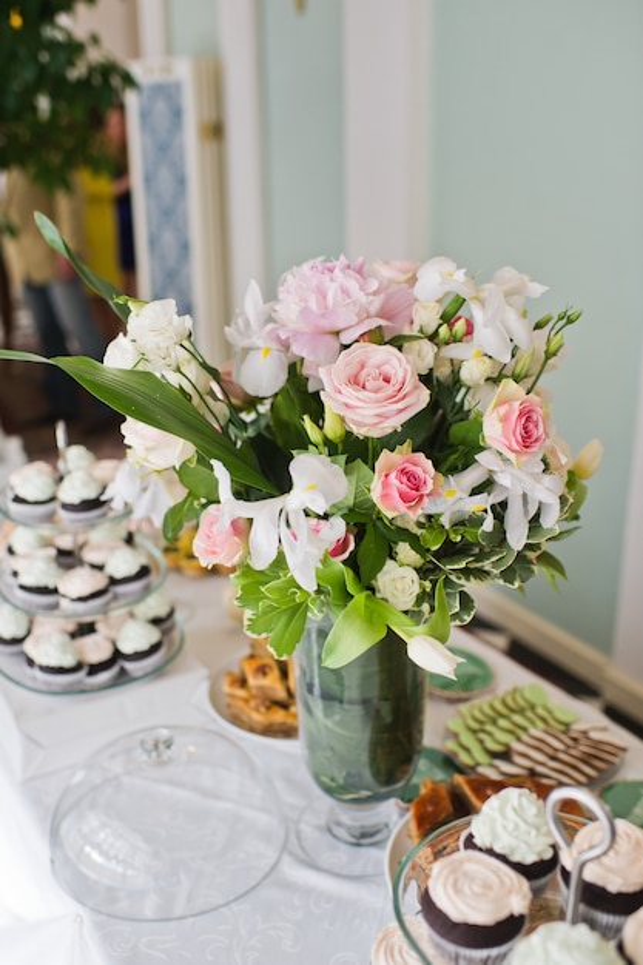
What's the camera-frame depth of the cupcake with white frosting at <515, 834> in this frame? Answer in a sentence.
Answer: Measured from the camera, the cupcake with white frosting at <515, 834> is 93.3 centimetres away.
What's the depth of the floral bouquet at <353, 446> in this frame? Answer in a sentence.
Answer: Measured from the camera, the floral bouquet at <353, 446> is 107.1 centimetres away.
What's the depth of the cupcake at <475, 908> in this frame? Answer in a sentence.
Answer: Measured from the camera, the cupcake at <475, 908> is 88.8 centimetres away.
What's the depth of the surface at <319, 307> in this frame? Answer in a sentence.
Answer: Measured from the camera, the surface at <319, 307> is 102.9 centimetres away.
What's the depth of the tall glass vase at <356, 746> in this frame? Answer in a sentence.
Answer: Measured from the camera, the tall glass vase at <356, 746> is 113.8 centimetres away.
